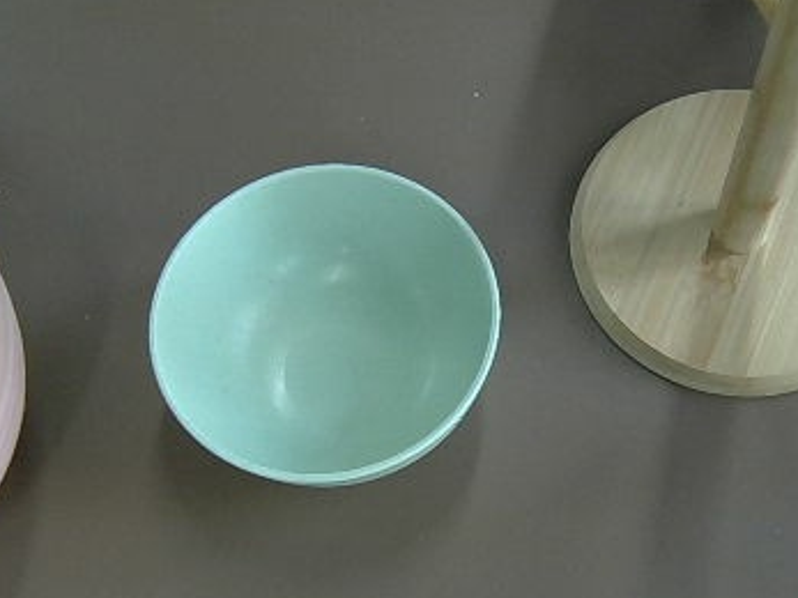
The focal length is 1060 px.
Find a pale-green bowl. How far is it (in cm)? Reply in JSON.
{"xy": [325, 320], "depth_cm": 45.7}
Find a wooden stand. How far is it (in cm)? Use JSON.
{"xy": [739, 228], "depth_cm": 44.7}
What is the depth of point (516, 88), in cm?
50.9
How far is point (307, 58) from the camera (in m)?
0.52
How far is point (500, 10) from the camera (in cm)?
52.4
